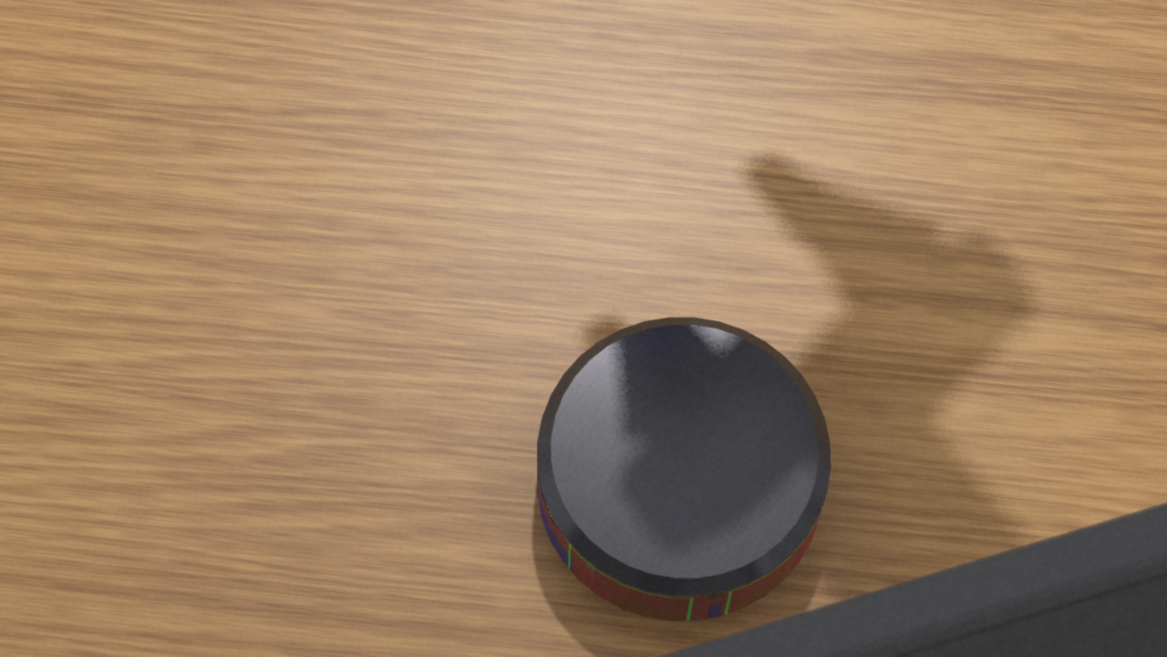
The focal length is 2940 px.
the can at column 682, row 468 observed depth - 33.2 inches.
distance camera to the spot at column 627, row 224 - 35.8 inches.
less depth (the spot at column 754, row 419 vs the spot at column 1092, row 553) - The spot at column 1092, row 553.
distance camera to the spot at column 362, row 640 - 33.9 inches.
